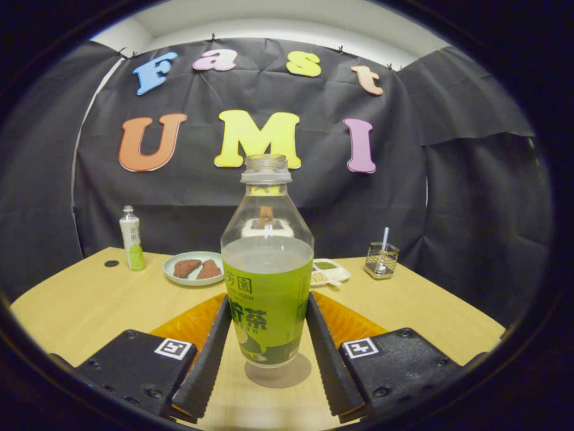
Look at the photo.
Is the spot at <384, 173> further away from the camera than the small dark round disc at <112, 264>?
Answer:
Yes
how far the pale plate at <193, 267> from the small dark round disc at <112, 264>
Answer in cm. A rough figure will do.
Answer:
Approximately 33 centimetres
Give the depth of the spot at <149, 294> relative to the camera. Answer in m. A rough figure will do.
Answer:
Approximately 0.33 metres
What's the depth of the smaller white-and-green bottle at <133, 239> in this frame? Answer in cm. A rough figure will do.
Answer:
Approximately 41 centimetres
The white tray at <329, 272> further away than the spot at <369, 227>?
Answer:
No
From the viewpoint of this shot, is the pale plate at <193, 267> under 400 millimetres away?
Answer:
No
